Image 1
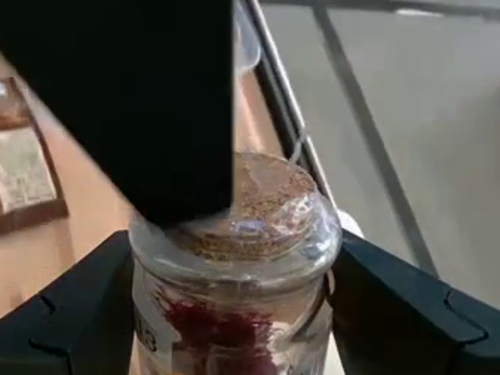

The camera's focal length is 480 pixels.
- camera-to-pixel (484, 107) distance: 2.38 m
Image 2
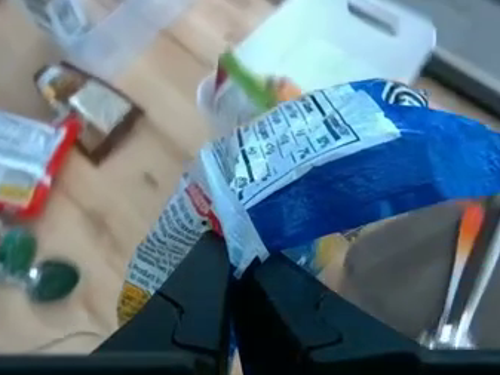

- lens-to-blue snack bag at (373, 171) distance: 0.10 m
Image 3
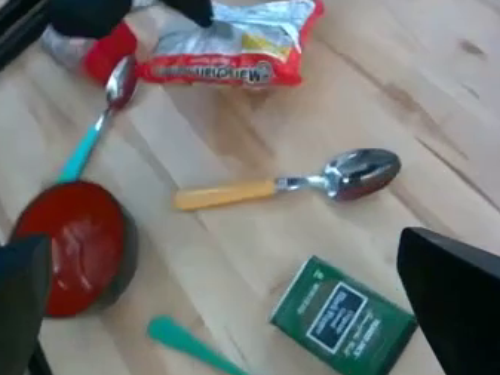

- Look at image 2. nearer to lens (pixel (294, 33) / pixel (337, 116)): pixel (337, 116)
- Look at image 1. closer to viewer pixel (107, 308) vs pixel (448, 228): pixel (107, 308)
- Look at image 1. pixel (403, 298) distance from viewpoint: 0.08 m
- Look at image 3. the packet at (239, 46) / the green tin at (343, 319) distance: 0.22 m
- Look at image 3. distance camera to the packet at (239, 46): 0.39 m
